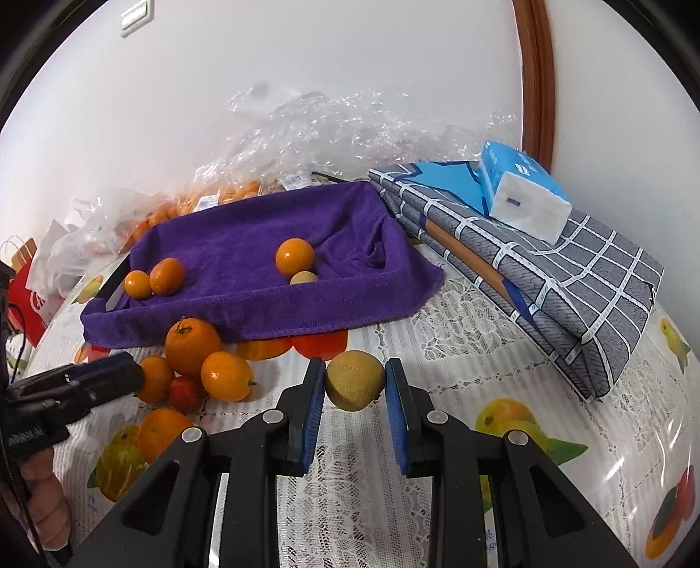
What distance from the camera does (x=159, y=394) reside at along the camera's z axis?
137 mm

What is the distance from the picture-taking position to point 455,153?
40.4cm

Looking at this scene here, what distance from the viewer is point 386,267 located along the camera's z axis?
20.4 centimetres

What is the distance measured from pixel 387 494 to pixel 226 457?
8.2cm

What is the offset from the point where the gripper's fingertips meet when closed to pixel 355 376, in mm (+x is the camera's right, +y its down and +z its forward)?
(-1, -4, -23)

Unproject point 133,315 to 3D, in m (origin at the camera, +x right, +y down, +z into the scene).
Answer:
(-0.186, 0.015, 0.168)

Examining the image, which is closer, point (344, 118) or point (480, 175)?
point (480, 175)

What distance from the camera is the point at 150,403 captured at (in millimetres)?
135

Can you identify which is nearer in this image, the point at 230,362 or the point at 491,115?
the point at 230,362

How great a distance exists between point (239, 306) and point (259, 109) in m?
0.411

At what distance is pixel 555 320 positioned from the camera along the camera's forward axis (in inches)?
5.45

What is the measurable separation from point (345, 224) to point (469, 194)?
15.2 centimetres

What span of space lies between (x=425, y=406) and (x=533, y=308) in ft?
0.390

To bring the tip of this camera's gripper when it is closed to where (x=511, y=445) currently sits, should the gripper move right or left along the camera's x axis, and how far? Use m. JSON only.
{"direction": "right", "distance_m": 0.044}

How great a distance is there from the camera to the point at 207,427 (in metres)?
0.135

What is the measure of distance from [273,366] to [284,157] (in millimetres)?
358

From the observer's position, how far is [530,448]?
0.188ft

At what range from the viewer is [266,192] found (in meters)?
0.367

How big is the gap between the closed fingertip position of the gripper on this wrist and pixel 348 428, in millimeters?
35

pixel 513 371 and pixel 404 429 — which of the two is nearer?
pixel 404 429

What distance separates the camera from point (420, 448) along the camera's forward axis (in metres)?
0.069

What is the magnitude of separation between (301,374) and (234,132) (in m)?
0.457

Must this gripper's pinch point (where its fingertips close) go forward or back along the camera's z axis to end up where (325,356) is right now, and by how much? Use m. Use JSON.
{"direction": "forward", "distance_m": 0.044}

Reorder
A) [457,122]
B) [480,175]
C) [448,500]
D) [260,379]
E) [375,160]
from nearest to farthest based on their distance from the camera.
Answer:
[448,500], [260,379], [480,175], [375,160], [457,122]

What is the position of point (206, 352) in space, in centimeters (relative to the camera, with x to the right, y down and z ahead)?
(-9.4, 3.5, 15.0)

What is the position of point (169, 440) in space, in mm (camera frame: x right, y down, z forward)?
(-97, 75, 101)

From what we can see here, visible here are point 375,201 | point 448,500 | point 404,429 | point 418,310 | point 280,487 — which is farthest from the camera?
point 375,201
